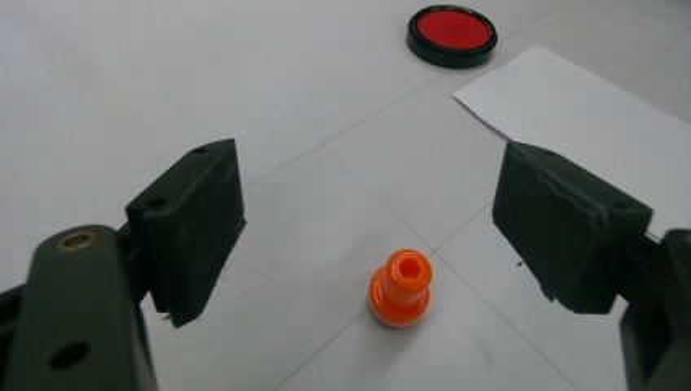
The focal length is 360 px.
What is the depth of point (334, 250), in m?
0.174
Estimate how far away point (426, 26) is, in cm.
27.2
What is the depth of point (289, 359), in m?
0.144
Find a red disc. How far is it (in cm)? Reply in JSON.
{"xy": [450, 28], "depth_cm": 27.3}
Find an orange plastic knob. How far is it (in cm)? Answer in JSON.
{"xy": [400, 282], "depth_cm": 13.1}
